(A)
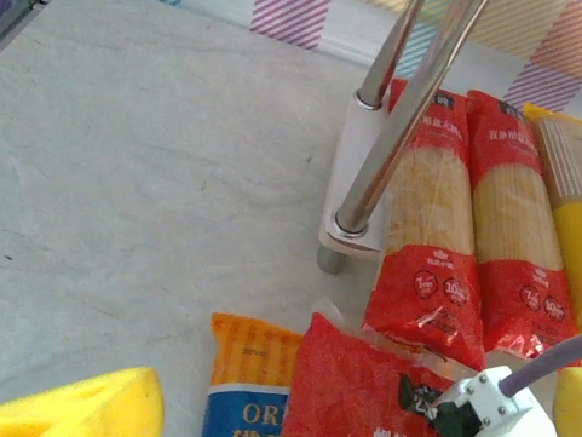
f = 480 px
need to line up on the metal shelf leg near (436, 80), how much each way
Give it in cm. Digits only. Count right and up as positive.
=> 4.3, 2.6
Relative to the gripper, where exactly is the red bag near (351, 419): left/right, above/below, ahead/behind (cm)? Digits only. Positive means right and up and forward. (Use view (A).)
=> -0.2, -15.1, 12.3
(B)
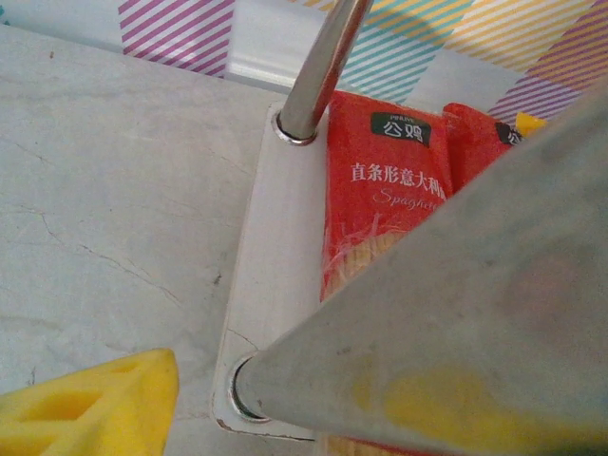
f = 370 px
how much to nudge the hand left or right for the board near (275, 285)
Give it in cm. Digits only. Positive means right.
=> -1.2
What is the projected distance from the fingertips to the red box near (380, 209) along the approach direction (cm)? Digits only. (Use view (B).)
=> 11.1
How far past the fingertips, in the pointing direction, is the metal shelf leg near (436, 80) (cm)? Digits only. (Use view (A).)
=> 18.8
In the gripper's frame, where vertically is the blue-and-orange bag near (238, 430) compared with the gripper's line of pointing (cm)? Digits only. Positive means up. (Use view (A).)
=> -17.3
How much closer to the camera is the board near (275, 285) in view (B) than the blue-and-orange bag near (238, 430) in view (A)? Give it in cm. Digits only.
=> 9.9
